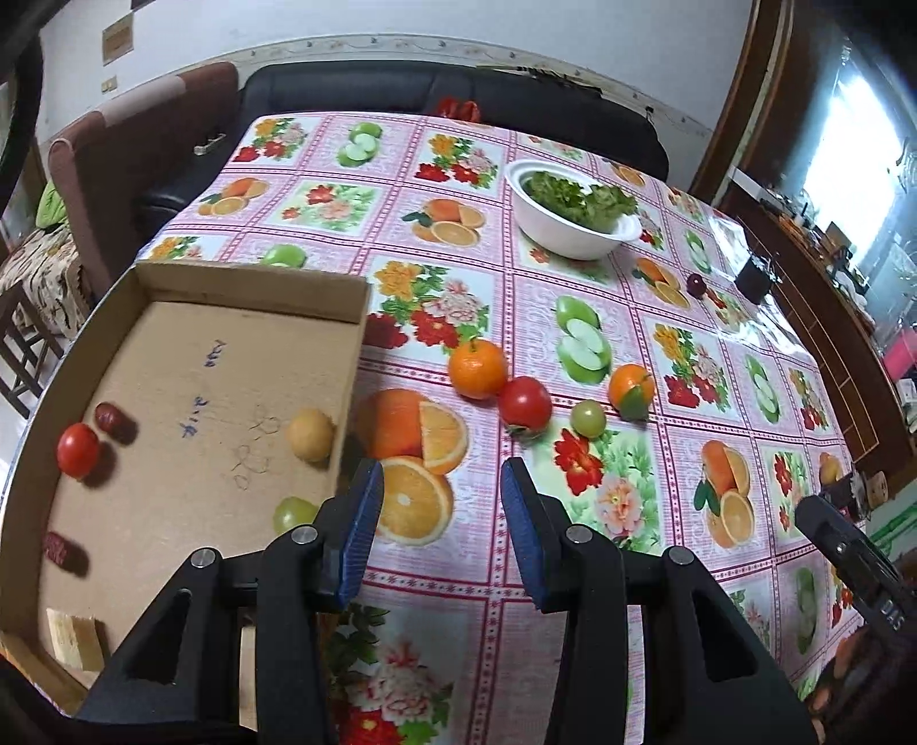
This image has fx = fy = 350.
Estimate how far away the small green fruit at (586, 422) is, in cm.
21.2
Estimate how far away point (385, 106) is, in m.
1.038
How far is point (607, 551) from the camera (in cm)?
6.9
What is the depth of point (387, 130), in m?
0.367
